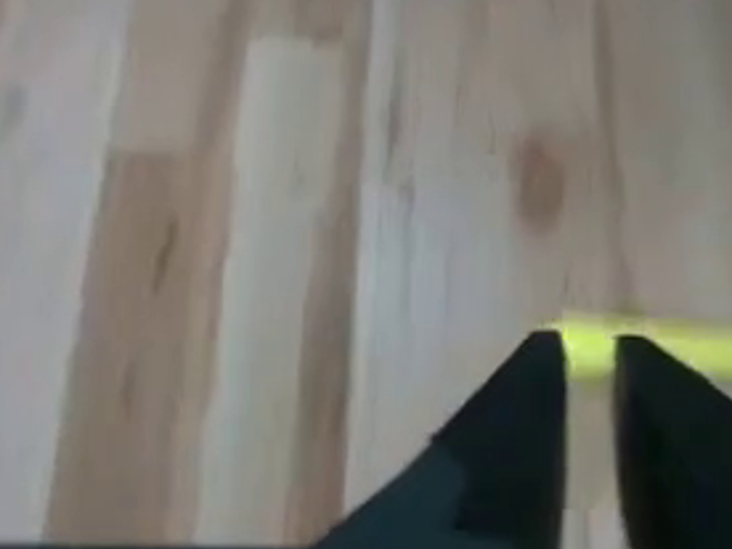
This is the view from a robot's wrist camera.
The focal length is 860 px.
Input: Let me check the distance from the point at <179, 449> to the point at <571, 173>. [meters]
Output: roughly 0.163 metres
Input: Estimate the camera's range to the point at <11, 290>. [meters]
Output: roughly 0.304 metres
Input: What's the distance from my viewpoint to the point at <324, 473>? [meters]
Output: roughly 0.282 metres
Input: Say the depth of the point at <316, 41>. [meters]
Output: roughly 0.330 metres
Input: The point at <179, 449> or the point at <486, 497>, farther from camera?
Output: the point at <179, 449>
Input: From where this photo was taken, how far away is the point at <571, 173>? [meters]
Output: roughly 0.311 metres
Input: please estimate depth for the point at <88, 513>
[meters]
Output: roughly 0.282 metres
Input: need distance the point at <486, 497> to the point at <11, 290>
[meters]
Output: roughly 0.268 metres
